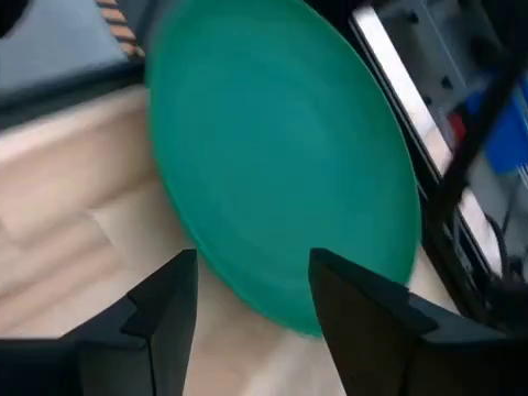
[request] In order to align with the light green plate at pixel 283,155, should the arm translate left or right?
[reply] Right
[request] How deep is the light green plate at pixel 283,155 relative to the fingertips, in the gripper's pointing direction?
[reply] About 0.150 metres
